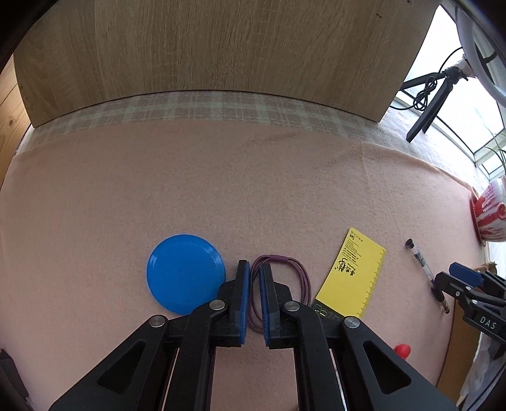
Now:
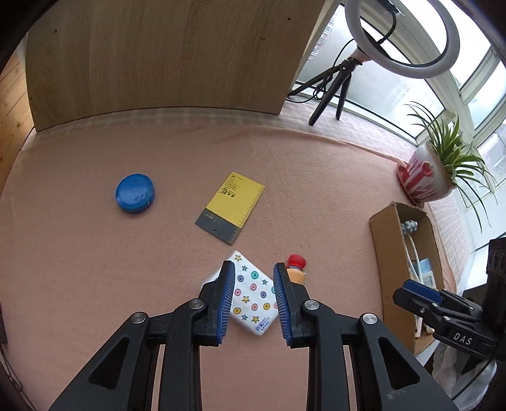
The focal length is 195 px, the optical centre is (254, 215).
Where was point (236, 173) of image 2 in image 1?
[355, 229]
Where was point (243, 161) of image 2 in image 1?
[360, 205]
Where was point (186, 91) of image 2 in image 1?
[261, 70]
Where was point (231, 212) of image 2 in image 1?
[350, 301]
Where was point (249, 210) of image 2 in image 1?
[370, 294]
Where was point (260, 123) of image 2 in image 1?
[364, 134]
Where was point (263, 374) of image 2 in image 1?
out of view
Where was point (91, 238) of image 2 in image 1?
[117, 341]
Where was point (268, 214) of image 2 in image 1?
[386, 294]
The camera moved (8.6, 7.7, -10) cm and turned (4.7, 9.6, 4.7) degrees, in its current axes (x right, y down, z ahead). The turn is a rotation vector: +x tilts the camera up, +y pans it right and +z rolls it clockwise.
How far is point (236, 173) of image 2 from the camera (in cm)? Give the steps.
Same point in image 1: (355, 229)
Lens distortion: too large to triangulate
Estimated depth ~ 26.3 cm
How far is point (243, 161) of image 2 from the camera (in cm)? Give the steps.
Same point in image 1: (360, 205)
Lens distortion: too large to triangulate
Estimated depth ~ 27.9 cm
